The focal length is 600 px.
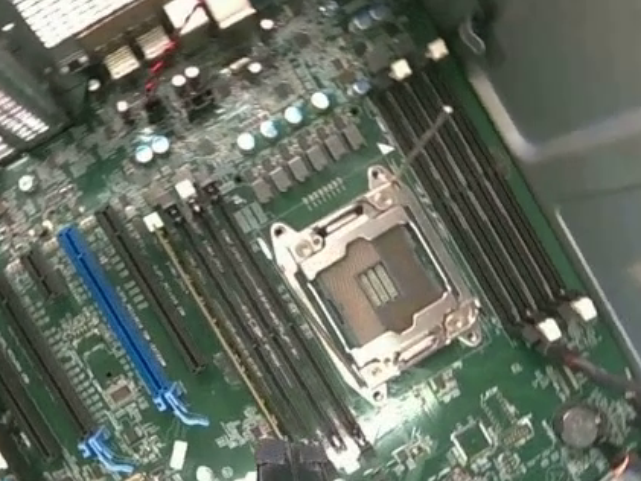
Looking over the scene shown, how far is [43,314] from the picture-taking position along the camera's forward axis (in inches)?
10.79

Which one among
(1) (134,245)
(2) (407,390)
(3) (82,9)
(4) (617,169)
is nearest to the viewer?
(3) (82,9)

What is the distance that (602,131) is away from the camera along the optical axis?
252 mm

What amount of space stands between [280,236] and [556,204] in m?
0.135

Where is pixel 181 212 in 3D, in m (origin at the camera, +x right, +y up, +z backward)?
(-0.067, 0.014, -0.284)

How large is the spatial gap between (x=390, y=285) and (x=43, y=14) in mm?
193

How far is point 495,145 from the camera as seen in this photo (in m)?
0.313

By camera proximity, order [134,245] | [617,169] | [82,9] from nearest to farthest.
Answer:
[82,9] < [617,169] < [134,245]

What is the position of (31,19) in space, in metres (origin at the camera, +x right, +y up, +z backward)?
(-0.107, 0.083, -0.214)

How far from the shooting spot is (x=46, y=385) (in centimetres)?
27.2

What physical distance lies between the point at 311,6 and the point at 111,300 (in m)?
0.173

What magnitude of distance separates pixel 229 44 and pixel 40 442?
209 millimetres

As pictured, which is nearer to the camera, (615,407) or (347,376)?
(347,376)

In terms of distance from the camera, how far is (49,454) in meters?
0.263

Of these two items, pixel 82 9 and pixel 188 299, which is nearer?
pixel 82 9

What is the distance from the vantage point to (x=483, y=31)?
0.287m

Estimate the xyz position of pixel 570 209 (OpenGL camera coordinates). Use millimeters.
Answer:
(117, 14, -298)

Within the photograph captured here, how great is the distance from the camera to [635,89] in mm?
225

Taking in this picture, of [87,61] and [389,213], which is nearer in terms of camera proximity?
[87,61]

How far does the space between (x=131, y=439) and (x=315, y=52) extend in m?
0.209

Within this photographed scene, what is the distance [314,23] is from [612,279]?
188mm

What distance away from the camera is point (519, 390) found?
31.2cm

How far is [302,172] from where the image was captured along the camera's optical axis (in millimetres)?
290
